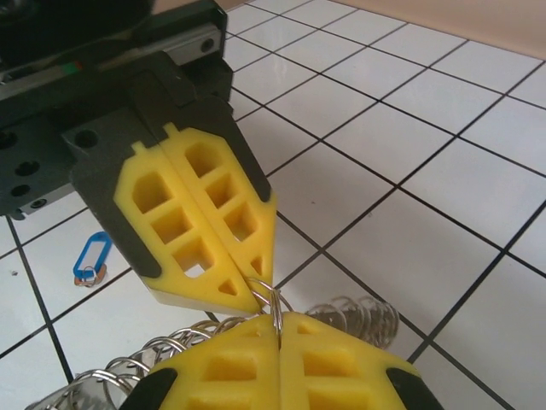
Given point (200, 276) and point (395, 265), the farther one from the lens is point (395, 265).
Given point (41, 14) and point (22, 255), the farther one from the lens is point (22, 255).
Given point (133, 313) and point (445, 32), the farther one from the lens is point (445, 32).
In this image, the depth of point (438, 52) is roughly 0.460 metres.
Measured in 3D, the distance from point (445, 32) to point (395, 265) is 0.418 metres.
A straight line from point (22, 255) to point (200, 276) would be 0.293 metres long.
